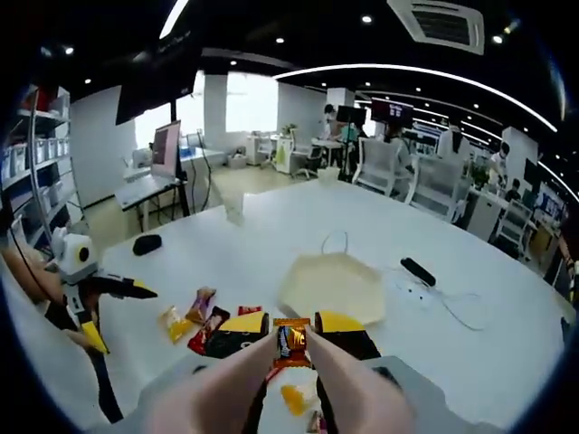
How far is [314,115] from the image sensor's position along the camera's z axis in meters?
5.55

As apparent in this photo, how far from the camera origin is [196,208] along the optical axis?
2.44 meters

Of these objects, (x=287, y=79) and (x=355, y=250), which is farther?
(x=287, y=79)

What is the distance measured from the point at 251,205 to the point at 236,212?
0.391ft

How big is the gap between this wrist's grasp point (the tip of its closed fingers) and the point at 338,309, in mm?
234

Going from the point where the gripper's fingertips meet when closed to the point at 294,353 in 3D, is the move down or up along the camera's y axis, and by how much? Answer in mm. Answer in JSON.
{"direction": "down", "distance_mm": 20}

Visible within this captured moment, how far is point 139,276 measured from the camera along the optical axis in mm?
348

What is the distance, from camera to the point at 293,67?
11.634 feet

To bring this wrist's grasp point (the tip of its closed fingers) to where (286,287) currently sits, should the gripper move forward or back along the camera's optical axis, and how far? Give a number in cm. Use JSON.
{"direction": "forward", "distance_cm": 22.8}

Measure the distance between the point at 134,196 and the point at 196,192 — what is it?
76.42 inches

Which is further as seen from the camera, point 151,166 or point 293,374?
point 151,166

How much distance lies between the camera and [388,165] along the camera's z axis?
1.70 m

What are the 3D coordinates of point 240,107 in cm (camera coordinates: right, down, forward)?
(-136.2, -306.6, 418.4)

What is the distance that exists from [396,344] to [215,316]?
1.057 feet

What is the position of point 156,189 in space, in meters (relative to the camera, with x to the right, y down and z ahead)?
(-0.512, -0.134, 0.585)

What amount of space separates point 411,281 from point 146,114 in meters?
4.73

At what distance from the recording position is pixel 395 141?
1605 millimetres

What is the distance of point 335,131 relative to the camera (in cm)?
377.6

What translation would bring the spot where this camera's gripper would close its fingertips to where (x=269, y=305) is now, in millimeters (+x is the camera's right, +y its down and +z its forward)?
(-55, 95, 208)

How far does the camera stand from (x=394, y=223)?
2.120 feet

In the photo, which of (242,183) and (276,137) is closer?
(242,183)

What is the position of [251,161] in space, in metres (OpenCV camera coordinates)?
(-1.021, -1.562, 4.470)

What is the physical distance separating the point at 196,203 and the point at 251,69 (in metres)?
4.10

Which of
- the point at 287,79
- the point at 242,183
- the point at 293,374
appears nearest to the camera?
the point at 293,374

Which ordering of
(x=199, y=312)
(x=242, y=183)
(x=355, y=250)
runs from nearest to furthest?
(x=199, y=312) < (x=355, y=250) < (x=242, y=183)

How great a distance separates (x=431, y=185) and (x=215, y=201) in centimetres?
264.7

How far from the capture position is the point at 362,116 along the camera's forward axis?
314.3cm
